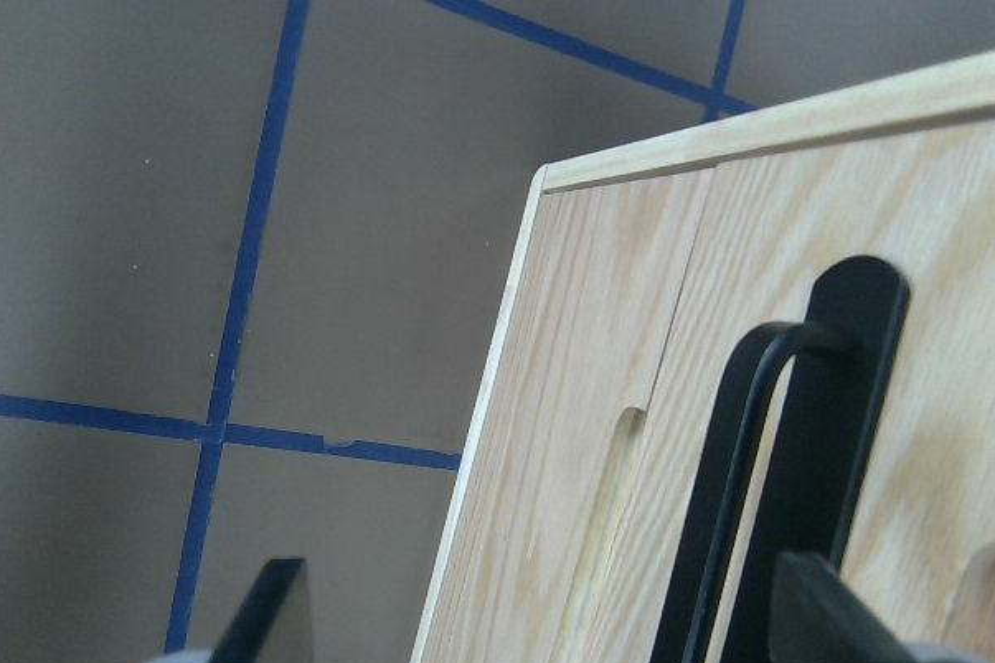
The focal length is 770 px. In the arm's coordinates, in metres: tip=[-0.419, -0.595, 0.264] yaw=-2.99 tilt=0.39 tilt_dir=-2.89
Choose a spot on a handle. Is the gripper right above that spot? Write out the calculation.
Handle: pixel (834, 414)
Spot straight below the gripper: (326, 394)
Gap right in the picture ≈ 0.083 m
Gap up in the picture ≈ 0.027 m, after correcting for the viewing angle (in raw pixels, the point is below the landing spot)
Picture right, in the arm's axes = (cos(yaw), sin(yaw)) = (cos(-2.99), sin(-2.99)) = (-0.989, -0.151)
Picture up, in the arm's axes = (-sin(yaw), cos(yaw)) = (0.151, -0.989)
Move = gap right * picture right + gap up * picture up = 0.083 * (-0.989, -0.151) + 0.027 * (0.151, -0.989) = (-0.078, -0.039) m
New position = tip + move = (-0.419, -0.595) + (-0.078, -0.039) = (-0.497, -0.634) m
Length of the move = sqrt((-0.078)^2 + (-0.039)^2) = 0.087 m
Lined up (within 0.02 m)? 0.087 >= 0.02, so no
